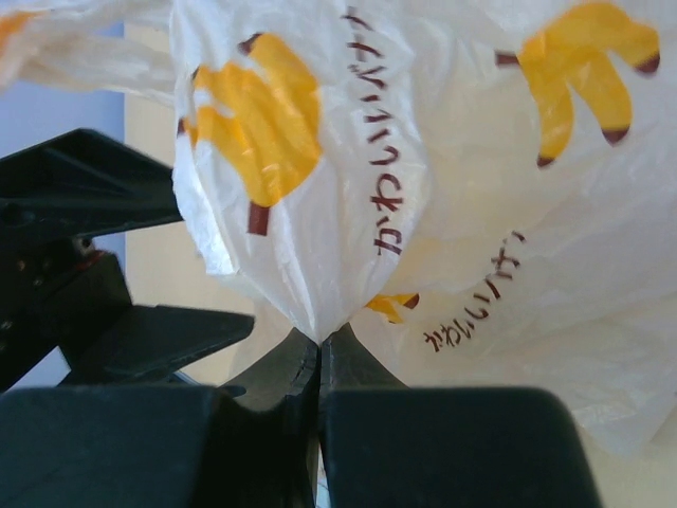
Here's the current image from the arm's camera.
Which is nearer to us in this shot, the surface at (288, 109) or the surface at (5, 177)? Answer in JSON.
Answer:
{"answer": "surface at (288, 109)"}
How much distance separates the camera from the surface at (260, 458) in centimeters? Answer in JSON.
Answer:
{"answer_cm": 5.1}
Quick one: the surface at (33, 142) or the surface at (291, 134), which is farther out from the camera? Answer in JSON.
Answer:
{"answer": "surface at (33, 142)"}
